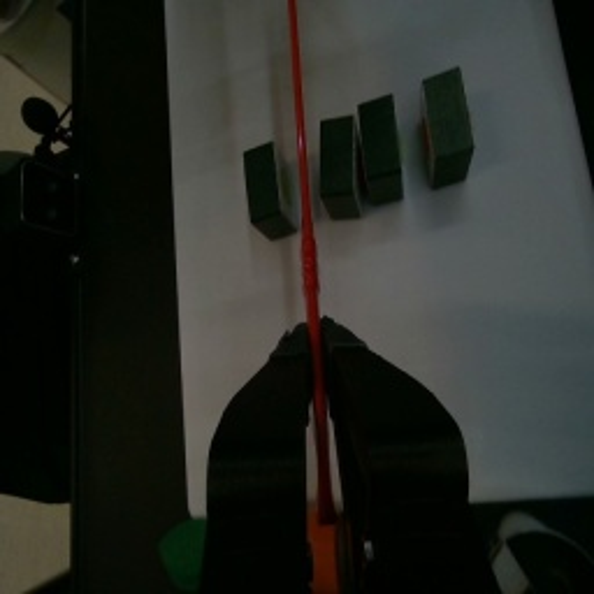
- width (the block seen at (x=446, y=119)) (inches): 0.9
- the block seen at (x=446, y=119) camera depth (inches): 7.6
